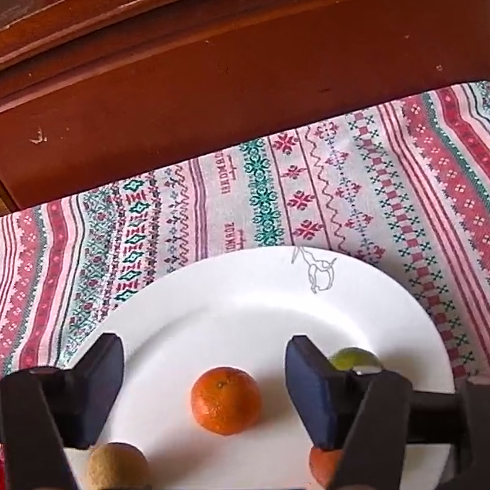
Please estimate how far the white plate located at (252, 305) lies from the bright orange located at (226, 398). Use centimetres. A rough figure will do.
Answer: 8 cm.
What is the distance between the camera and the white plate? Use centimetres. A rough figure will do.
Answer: 29 cm.
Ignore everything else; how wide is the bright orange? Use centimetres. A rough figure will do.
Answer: 3 cm.
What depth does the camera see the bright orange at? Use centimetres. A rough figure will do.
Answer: 22 cm.
